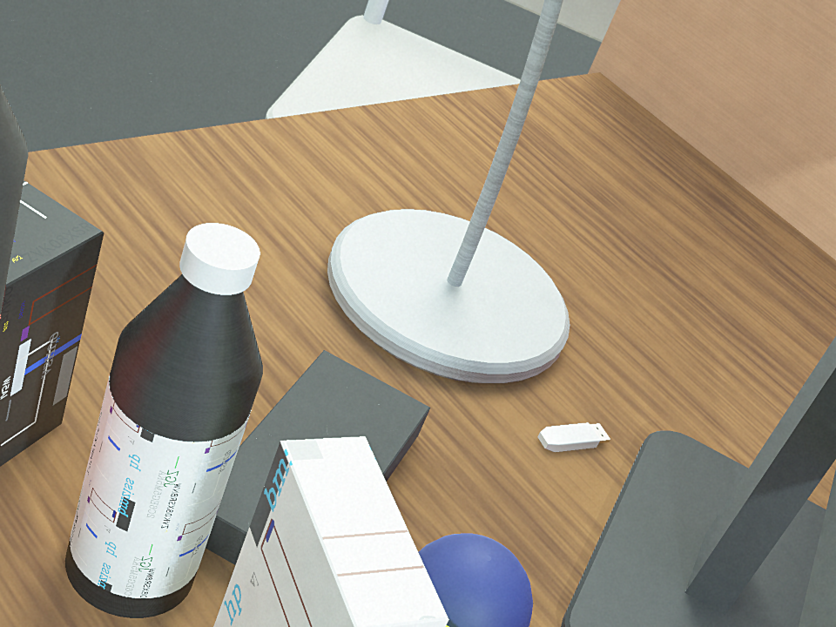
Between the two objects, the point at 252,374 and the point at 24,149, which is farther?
the point at 252,374

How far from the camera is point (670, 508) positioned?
31.76 inches

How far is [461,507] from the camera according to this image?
0.765 metres

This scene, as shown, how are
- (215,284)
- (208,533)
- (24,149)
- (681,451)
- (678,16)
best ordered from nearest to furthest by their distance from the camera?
(24,149) → (215,284) → (208,533) → (681,451) → (678,16)

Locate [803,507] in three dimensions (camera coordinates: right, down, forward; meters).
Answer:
(0.241, 0.121, 0.848)

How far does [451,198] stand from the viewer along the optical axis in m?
1.019

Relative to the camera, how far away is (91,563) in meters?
0.622

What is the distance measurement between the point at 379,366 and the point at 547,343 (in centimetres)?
11.7

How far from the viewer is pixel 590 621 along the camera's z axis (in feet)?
2.346

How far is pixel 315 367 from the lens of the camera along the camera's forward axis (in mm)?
779

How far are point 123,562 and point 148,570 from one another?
1.2 centimetres

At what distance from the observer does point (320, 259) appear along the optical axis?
0.906 m

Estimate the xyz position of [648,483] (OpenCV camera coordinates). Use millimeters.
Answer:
(139, 103, 818)

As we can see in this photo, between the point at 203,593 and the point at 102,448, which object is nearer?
the point at 102,448

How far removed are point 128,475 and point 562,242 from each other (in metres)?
0.511

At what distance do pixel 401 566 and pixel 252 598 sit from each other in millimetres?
86

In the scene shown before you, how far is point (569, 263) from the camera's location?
100.2 centimetres
